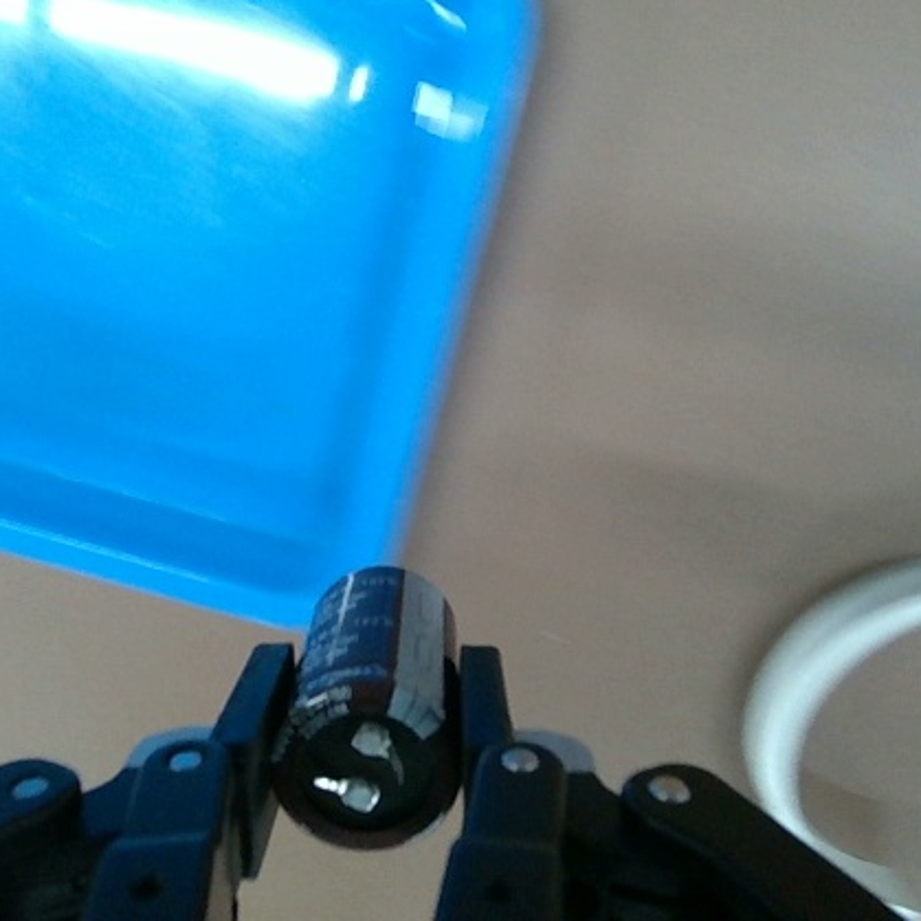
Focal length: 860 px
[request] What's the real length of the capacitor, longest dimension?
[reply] Looks like 4.9 cm.
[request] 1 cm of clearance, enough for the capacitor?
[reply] no
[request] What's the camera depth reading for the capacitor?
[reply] Maybe 12.7 cm.
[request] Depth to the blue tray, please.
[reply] It's roughly 31.6 cm from the lens.
